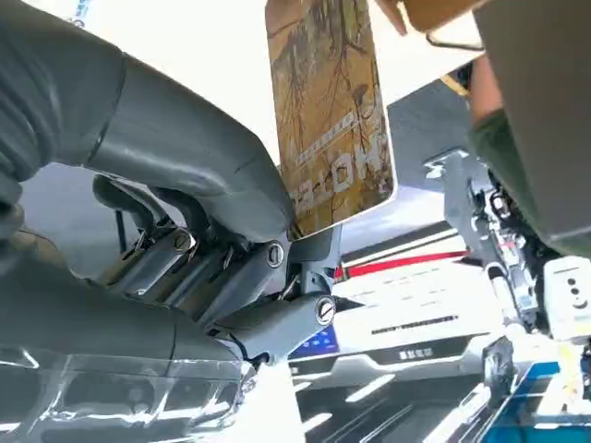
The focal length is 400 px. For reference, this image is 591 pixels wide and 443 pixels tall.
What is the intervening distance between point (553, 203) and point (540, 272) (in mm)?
1804

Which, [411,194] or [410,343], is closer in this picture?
[411,194]

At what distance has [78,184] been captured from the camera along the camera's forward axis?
2.317 meters

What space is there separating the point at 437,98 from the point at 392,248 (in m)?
5.156

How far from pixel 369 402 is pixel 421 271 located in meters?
2.568

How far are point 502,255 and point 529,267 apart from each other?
5.02 inches

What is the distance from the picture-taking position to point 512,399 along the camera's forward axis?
15.770ft

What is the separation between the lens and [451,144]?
10.653ft

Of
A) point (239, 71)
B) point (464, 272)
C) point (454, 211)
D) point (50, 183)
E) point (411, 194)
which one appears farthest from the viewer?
point (464, 272)

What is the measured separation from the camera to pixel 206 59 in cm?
38.6

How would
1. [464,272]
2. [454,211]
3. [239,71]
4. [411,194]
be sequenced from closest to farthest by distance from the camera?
[239,71], [454,211], [411,194], [464,272]

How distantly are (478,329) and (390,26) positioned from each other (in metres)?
7.629

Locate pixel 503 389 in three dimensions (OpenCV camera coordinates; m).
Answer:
(2.574, 2.073, 4.844)

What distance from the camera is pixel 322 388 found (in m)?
8.147

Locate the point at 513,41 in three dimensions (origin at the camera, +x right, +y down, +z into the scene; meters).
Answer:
(0.146, -0.120, 0.263)

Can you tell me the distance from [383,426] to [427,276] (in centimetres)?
279.7

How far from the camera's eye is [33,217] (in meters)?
2.603

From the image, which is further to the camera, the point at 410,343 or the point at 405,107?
the point at 410,343

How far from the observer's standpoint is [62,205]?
99.61 inches

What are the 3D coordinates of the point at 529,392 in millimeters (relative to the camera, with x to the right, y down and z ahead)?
(2903, 2126, 4848)

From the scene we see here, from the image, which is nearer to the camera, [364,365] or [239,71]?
[239,71]

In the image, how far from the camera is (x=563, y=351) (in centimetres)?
169.8

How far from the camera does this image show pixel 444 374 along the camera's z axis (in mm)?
7386
